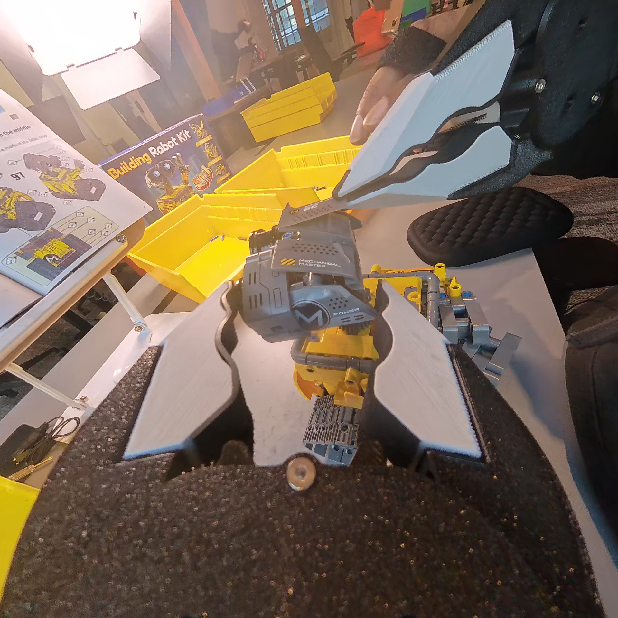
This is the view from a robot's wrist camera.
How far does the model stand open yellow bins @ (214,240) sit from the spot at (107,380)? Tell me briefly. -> Looks like 375 mm.
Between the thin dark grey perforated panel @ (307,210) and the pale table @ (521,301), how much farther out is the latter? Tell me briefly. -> Roughly 128 mm farther from the camera.
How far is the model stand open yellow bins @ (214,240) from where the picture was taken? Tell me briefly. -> Close to 640 mm.
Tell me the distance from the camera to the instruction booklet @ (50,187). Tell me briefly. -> Roughly 301 mm.
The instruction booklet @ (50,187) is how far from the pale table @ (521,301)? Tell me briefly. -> Looks like 544 mm.
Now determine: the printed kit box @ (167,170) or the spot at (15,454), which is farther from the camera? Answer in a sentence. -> That would be the printed kit box @ (167,170).
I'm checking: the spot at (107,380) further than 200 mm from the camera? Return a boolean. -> true
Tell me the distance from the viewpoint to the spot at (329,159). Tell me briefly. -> Estimated at 586 mm.
